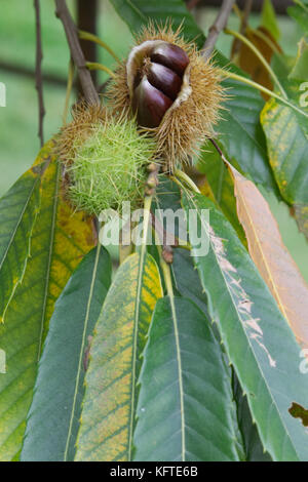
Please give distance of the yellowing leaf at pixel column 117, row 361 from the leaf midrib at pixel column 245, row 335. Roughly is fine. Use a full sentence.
The distance of the yellowing leaf at pixel column 117, row 361 from the leaf midrib at pixel column 245, row 335 is about 0.07 m.
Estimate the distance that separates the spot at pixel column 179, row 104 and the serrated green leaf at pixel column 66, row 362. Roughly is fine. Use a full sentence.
Between the spot at pixel column 179, row 104 and the serrated green leaf at pixel column 66, row 362, the distance is 0.16 m.
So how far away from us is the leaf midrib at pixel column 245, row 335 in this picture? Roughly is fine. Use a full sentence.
The distance from the camera to the leaf midrib at pixel column 245, row 335 comes out to 0.43 m.
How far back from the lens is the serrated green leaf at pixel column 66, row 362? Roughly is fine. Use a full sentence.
Relative to the camera, the serrated green leaf at pixel column 66, row 362 sits at a depth of 0.47 m.
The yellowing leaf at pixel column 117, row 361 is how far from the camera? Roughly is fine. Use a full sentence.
The picture puts the yellowing leaf at pixel column 117, row 361 at a depth of 0.44 m.
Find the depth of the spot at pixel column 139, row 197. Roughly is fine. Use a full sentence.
The camera sees the spot at pixel column 139, row 197 at a depth of 0.48 m.
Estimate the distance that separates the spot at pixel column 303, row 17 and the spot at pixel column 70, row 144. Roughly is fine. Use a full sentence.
In the real scene, the spot at pixel column 303, row 17 and the spot at pixel column 70, row 144 are separated by 0.24 m, point to point.
